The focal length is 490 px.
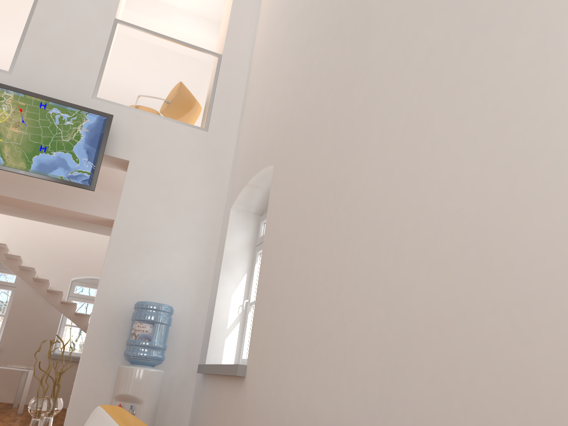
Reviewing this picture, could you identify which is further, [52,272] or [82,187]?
[52,272]

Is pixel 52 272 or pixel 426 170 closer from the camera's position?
pixel 426 170

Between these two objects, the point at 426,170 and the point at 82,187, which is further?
the point at 82,187

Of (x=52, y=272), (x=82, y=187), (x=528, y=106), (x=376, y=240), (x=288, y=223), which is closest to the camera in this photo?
(x=528, y=106)

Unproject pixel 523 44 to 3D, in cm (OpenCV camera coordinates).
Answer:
(81, -57, 165)

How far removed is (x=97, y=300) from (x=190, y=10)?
595 centimetres

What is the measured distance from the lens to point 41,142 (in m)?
4.90

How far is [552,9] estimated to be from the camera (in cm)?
157

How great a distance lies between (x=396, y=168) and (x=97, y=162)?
3.73 meters

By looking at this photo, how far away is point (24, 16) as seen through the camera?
5.36 metres

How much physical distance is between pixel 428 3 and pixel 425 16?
65mm

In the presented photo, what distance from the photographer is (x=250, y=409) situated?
10.8ft

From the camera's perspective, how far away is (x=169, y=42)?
5.94 meters

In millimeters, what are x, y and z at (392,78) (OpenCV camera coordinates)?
(550, -679, 2482)

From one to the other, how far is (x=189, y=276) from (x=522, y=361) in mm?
4214

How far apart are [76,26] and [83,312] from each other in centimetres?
884

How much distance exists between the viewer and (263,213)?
5.32 meters

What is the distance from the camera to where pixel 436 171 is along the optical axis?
1.95 metres

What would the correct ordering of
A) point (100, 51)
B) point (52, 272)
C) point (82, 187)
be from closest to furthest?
point (82, 187) → point (100, 51) → point (52, 272)

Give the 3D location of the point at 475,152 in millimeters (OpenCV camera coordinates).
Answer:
(684, -215, 1756)

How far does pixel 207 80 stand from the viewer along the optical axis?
599 centimetres

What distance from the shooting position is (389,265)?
211 cm

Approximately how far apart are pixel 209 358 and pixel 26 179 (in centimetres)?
433
